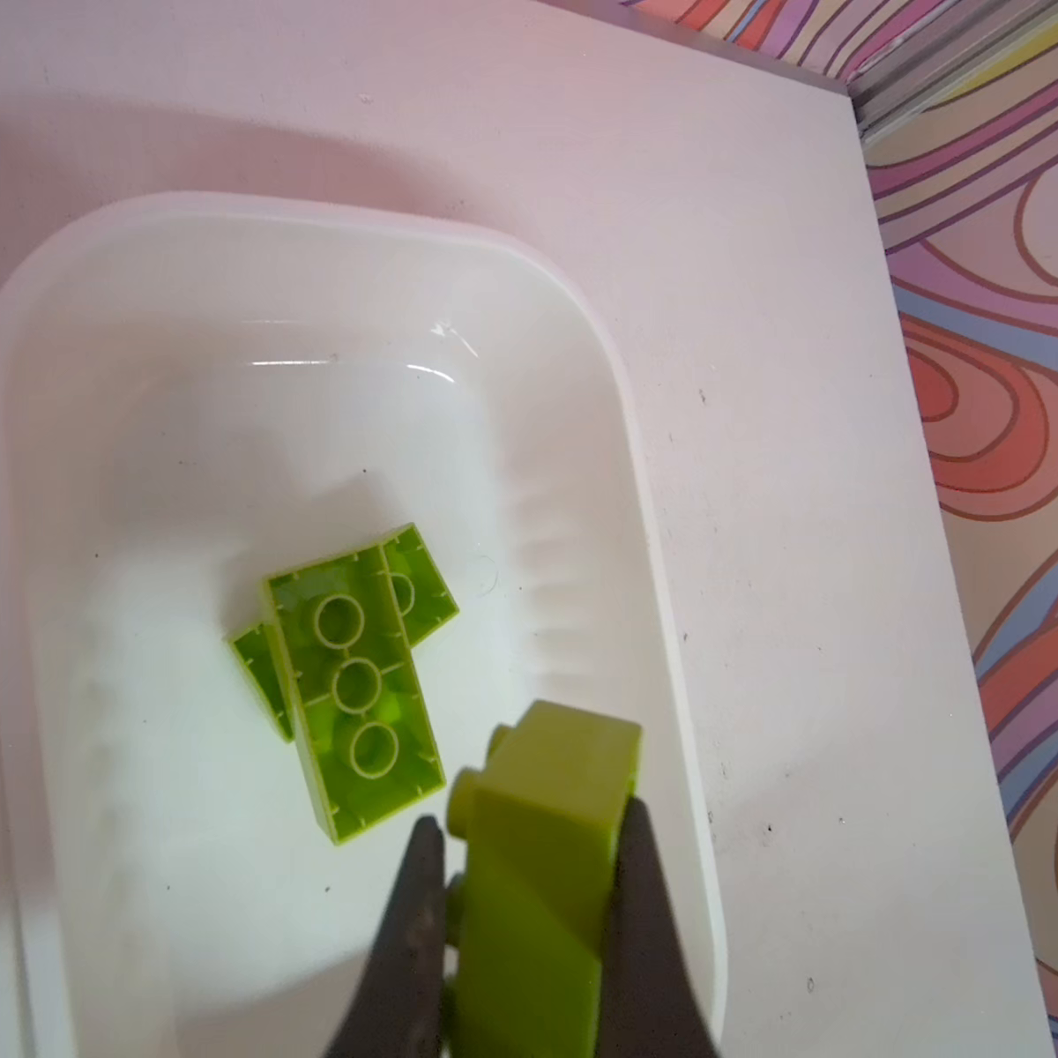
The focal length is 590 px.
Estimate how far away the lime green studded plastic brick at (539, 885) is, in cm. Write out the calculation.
Actual span ≈ 1.8 cm
Opposite edges: (464, 874), (610, 896)
Apparent span = √((610 − 464)² + (896 − 874)²) = 148 px
Depth = focal length × actual span / apparent span = 590 × 1.8 / 148 = 7.2 cm
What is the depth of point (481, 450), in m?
0.23
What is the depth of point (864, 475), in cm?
35.4
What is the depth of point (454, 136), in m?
0.25
